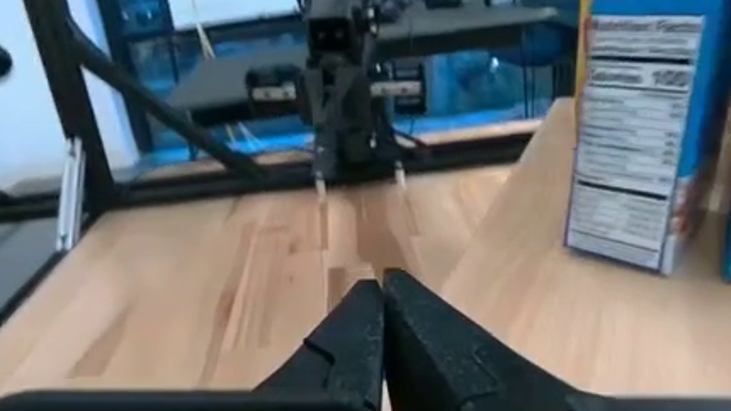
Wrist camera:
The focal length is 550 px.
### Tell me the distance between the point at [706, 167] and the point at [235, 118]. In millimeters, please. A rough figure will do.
approximately 955 millimetres

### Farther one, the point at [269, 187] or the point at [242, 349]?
the point at [269, 187]

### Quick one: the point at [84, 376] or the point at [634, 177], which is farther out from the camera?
the point at [84, 376]

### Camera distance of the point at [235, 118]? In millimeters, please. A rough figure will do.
approximately 1079 millimetres

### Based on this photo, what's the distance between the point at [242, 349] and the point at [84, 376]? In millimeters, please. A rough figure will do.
approximately 128 millimetres

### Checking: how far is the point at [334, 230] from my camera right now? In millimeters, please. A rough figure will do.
approximately 634 millimetres

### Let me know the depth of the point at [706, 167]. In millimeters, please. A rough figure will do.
approximately 224 millimetres

